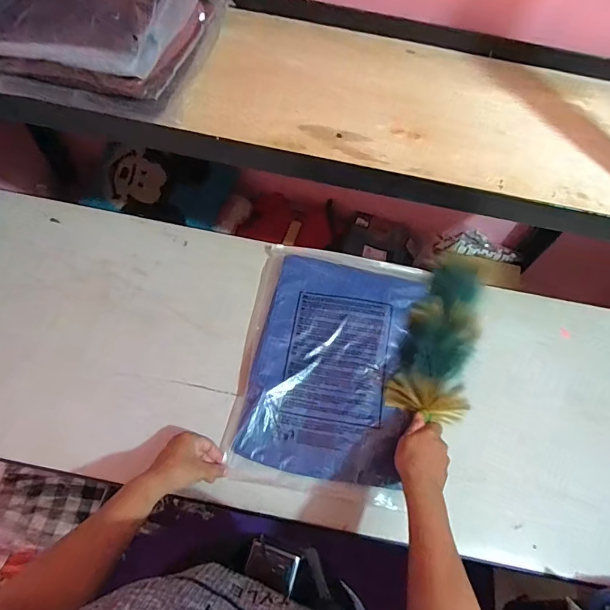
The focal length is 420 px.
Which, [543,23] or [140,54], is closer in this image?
[140,54]

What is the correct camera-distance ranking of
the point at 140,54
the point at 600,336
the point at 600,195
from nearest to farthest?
the point at 140,54
the point at 600,195
the point at 600,336

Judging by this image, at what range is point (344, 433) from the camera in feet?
2.061

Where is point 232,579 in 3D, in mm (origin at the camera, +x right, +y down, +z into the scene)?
(-62, 233, 360)

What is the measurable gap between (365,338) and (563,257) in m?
0.790

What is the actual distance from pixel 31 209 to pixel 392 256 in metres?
0.928

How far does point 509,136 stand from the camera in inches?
28.08

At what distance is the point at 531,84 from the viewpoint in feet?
2.544

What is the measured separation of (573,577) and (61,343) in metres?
0.828

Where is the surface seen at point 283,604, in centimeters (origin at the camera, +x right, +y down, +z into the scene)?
(-1.7, 23.5, 33.3)

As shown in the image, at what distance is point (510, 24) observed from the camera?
0.786m

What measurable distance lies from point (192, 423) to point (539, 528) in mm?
523

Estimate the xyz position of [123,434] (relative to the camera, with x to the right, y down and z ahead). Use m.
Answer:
(-0.270, 0.192, 0.631)

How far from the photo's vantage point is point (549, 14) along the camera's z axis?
771 millimetres

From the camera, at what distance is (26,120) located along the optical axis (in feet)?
3.885

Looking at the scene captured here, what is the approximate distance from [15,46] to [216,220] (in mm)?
666

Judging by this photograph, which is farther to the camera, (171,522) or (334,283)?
(171,522)

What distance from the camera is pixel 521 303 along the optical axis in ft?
2.461

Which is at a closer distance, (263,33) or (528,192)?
(528,192)

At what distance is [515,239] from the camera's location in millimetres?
1274

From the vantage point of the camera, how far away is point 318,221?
4.211ft

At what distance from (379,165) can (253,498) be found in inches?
21.19

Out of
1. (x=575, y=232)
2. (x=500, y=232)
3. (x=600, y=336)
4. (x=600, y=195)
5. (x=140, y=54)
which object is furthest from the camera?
(x=500, y=232)
